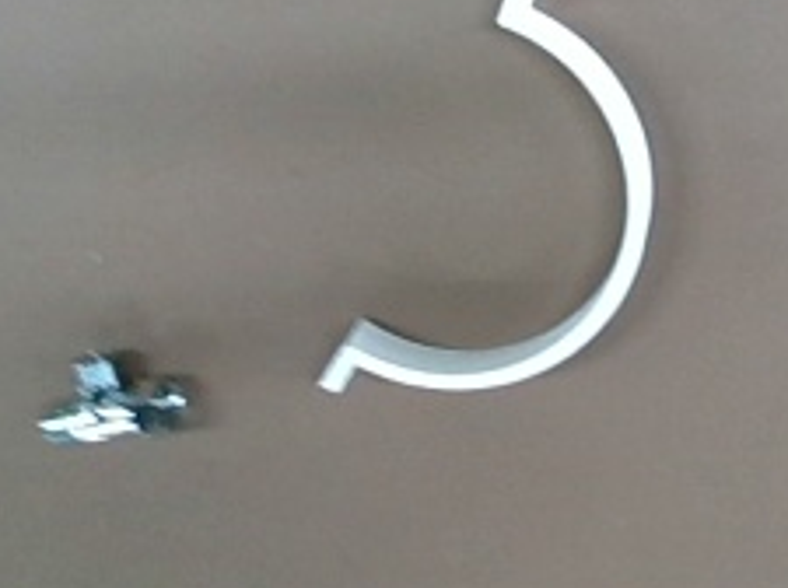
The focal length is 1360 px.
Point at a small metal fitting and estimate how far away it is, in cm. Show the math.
Position in the image: (120, 404)
Edges: (64, 403), (182, 386)
Size in the image = √((182 - 64)² + (403 - 386)²) = 119 px
Real size ≈ 5.4 cm
Depth = focal length · real size / size in the image = 1360 · 5.4 / 119 = 61.7 cm
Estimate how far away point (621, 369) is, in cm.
55.7
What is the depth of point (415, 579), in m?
0.590
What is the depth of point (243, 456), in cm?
59.1
